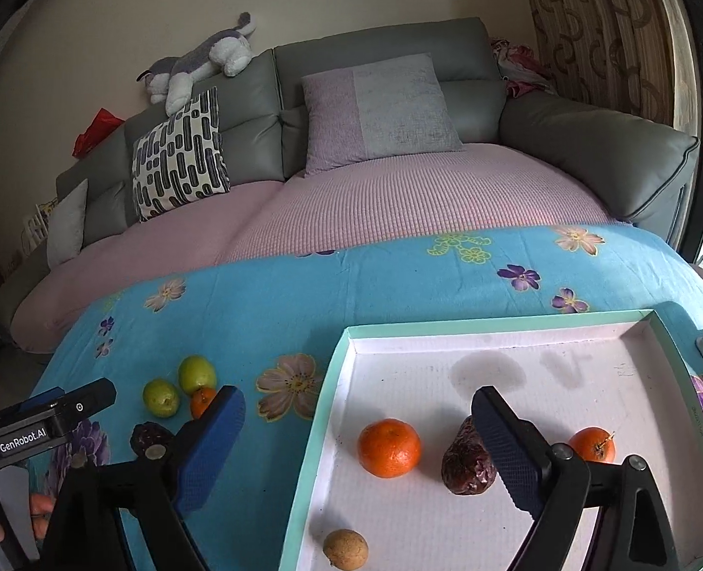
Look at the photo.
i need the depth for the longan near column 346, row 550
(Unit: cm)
roughly 11.3 cm
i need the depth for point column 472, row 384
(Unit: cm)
roughly 20.3 cm
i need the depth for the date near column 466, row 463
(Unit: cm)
roughly 13.3 cm
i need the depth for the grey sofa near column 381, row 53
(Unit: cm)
roughly 75.8 cm
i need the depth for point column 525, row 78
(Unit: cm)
roughly 74.4 cm
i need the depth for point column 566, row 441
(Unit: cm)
roughly 14.3 cm
